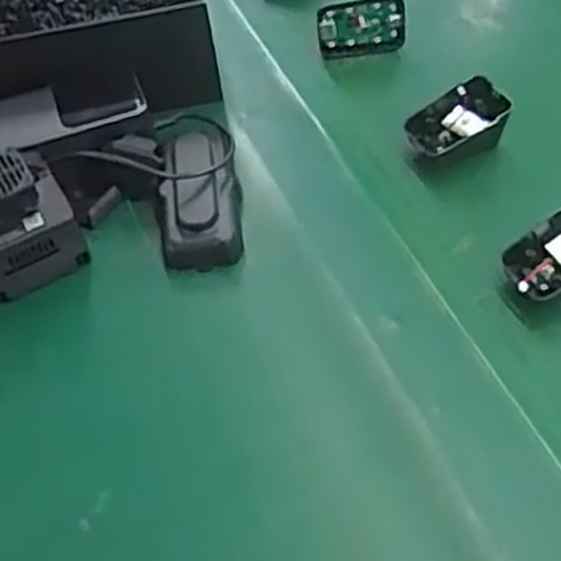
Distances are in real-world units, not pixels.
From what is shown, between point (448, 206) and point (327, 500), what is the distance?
222 millimetres

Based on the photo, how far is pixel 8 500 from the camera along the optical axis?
44.4 centimetres

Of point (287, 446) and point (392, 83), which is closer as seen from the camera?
point (287, 446)

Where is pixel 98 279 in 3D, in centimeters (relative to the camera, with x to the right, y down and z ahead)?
(-11.4, -0.1, 52.8)

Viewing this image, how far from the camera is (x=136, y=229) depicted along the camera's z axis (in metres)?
0.56

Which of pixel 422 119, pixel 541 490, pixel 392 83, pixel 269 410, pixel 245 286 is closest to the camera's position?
pixel 541 490

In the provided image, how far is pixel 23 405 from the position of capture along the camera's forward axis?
18.89 inches

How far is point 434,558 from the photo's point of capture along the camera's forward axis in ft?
1.36

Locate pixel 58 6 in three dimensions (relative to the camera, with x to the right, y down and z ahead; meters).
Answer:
(-0.171, -0.212, 0.637)

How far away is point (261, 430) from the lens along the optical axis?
1.505ft

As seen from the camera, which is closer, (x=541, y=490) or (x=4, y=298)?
(x=541, y=490)

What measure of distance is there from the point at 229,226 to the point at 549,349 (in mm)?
206

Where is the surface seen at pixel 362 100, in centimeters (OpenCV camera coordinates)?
(6.4, -14.0, 63.7)

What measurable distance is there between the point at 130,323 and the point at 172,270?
0.138 feet

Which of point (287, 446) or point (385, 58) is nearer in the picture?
point (287, 446)

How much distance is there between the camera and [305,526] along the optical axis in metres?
0.43

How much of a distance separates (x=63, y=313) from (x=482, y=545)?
278mm

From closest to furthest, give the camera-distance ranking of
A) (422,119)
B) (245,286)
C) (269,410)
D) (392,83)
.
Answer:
(269,410) < (245,286) < (422,119) < (392,83)

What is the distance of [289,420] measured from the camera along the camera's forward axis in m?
0.46

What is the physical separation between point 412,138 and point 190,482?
0.917 ft

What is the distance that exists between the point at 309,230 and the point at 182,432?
0.16 m

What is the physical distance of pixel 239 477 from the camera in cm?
44.6

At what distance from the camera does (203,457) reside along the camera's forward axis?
0.45 m
